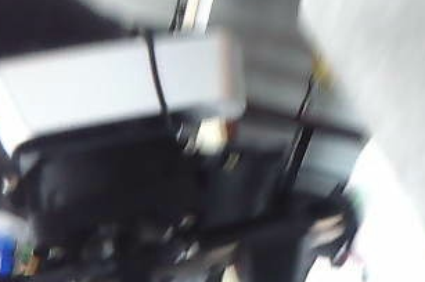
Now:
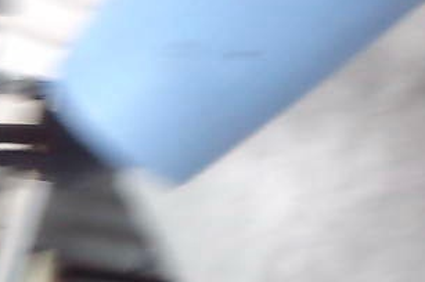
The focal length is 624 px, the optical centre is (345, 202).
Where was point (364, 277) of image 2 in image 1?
out of view
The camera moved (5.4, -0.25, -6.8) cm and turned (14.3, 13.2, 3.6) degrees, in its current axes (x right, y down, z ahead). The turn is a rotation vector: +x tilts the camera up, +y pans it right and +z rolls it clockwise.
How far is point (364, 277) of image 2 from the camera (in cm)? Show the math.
Match in image 1: out of view, so can't triangulate
Depth by eye ~ 33.2 cm
